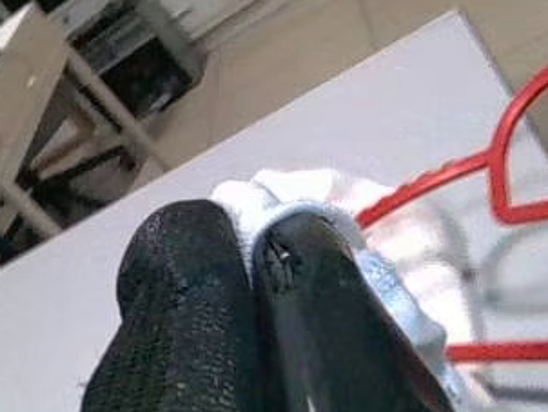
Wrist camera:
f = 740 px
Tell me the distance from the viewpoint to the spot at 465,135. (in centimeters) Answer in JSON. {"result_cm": 42.0}
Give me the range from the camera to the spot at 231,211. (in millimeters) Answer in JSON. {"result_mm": 96}
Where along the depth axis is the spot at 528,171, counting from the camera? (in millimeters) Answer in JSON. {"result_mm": 372}
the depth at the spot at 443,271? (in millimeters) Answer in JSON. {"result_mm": 349}
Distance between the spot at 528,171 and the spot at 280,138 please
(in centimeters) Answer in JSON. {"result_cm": 20.2}
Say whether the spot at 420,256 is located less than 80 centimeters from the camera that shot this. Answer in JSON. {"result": true}
